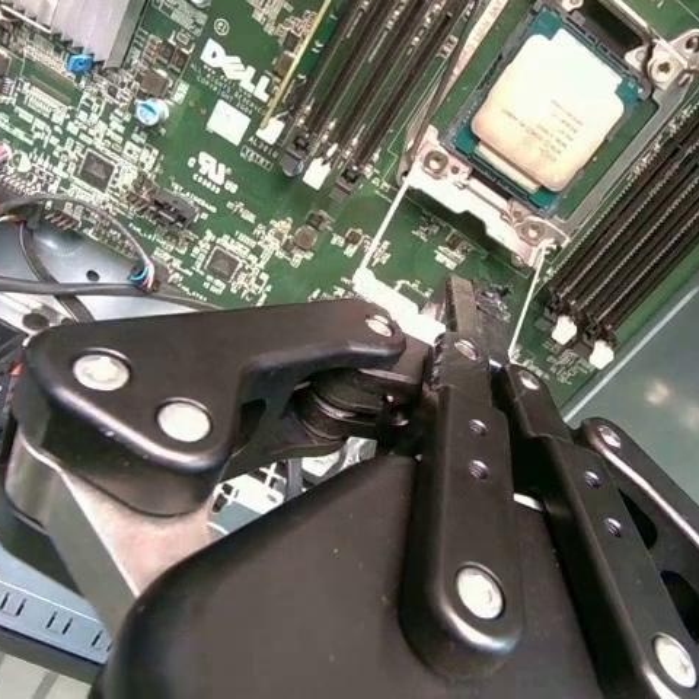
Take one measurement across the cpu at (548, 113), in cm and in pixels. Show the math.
Actual size ≈ 4.6 cm
Edge pixels: (497, 71), (596, 152)
Size in pixels = √((596 − 497)² + (152 − 71)²) = 128 px
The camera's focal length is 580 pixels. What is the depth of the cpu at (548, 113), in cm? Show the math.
Distance from the camera = focal length × actual size ÷ size in pixels = 580 × 4.6 ÷ 128 = 20.8 cm
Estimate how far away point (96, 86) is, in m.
0.209
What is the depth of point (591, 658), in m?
0.069
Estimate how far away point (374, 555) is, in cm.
6.9
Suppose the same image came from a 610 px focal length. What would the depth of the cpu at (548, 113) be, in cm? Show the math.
Distance from the camera = focal length × actual size ÷ size in pixels = 610 × 4.6 ÷ 128 = 21.9 cm
